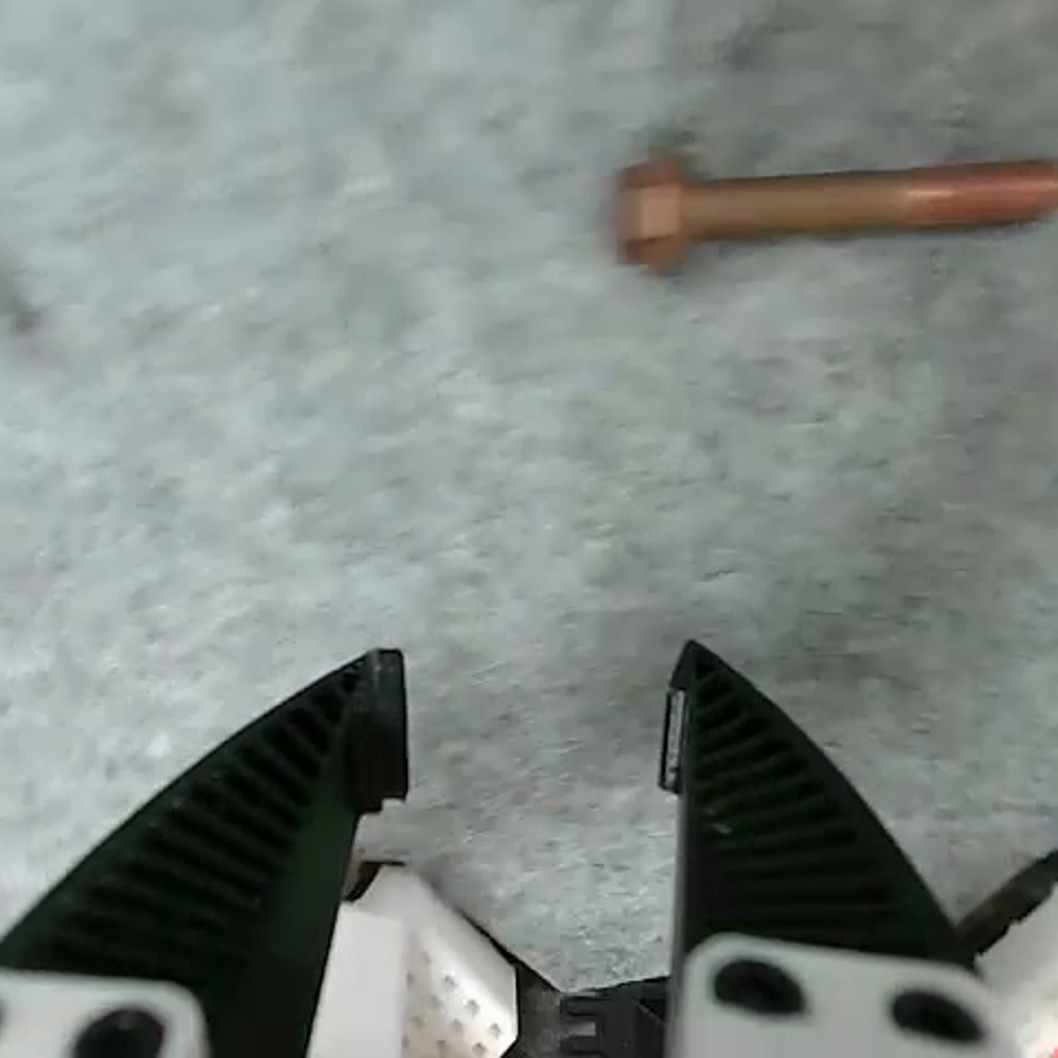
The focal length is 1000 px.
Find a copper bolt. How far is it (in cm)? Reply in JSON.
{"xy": [840, 201], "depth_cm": 17.1}
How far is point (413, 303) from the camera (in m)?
0.19
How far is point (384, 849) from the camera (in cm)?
25.4
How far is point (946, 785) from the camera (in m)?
0.24
